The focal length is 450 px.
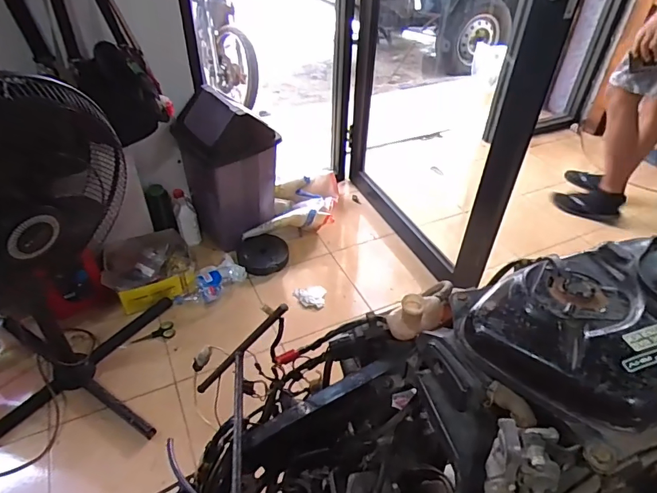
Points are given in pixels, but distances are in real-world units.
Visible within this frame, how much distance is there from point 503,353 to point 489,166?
2.682 ft

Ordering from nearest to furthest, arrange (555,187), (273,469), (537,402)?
1. (537,402)
2. (273,469)
3. (555,187)

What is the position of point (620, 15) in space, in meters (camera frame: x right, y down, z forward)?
(1.447, -1.148, 2.242)

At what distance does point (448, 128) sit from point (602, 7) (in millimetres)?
968

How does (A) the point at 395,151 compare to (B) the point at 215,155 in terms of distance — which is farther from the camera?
(A) the point at 395,151

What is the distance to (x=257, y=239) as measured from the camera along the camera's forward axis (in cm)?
166.2

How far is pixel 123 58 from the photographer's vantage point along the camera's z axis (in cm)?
108.0

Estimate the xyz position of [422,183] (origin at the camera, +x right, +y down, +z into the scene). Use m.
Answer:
(0.427, -0.289, 2.060)

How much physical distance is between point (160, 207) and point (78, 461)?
0.80 metres

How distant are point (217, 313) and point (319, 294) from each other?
1.102 ft

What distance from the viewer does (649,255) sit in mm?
486

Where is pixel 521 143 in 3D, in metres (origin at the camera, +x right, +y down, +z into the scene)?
(0.465, -0.249, 1.089)

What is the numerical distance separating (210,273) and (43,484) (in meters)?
0.68

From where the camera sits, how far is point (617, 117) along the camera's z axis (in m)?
1.69

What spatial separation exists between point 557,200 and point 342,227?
0.96 m

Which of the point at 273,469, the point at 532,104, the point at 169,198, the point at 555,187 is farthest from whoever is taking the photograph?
the point at 555,187

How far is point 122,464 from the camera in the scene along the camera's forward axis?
111.8 centimetres

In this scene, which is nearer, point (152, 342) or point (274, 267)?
point (152, 342)

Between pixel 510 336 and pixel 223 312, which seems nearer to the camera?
pixel 510 336

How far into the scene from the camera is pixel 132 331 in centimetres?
137.4

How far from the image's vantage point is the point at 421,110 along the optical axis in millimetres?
2633

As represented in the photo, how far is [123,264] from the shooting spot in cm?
150.6

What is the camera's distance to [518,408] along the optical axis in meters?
0.44
